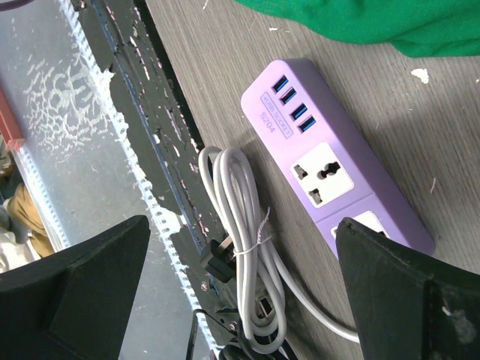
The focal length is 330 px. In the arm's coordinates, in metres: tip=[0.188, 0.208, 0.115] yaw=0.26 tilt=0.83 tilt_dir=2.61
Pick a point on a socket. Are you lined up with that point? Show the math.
Socket: pixel (340, 180)
Where the gripper would land, going straight down: (317, 181)
Offset right in the picture ≈ 0.015 m
Offset up in the picture ≈ 0.003 m
Picture right, in the arm's axes = (cos(yaw), sin(yaw)) = (cos(0.26), sin(0.26)) = (0.966, 0.257)
Picture up, in the arm's axes = (-sin(yaw), cos(yaw)) = (-0.257, 0.966)
Move = offset right × picture right + offset up × picture up = 0.015 × (0.966, 0.257) + 0.003 × (-0.257, 0.966) = (0.014, 0.007) m
New position = tip + move = (0.188, 0.208) + (0.014, 0.007) = (0.202, 0.215) m
Distance to move = √(0.014² + 0.007²) = 0.016 m
Lined up (within 0.02 m)? 0.016 < 0.02, so yes
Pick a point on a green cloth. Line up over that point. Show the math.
Green cloth: pixel (432, 28)
Where the gripper would land, going straight down: (317, 181)
Offset right in the picture ≈ 0.054 m
Offset up in the picture ≈ 0.086 m
Picture right, in the arm's axes = (cos(yaw), sin(yaw)) = (cos(0.26), sin(0.26)) = (0.966, 0.257)
Picture up, in the arm's axes = (-sin(yaw), cos(yaw)) = (-0.257, 0.966)
Move = offset right × picture right + offset up × picture up = 0.054 × (0.966, 0.257) + 0.086 × (-0.257, 0.966) = (0.030, 0.097) m
New position = tip + move = (0.188, 0.208) + (0.030, 0.097) = (0.218, 0.305) m
Distance to move = √(0.030² + 0.097²) = 0.102 m
Lined up to begin with (within 0.02 m)? 0.102 ≥ 0.02, so no
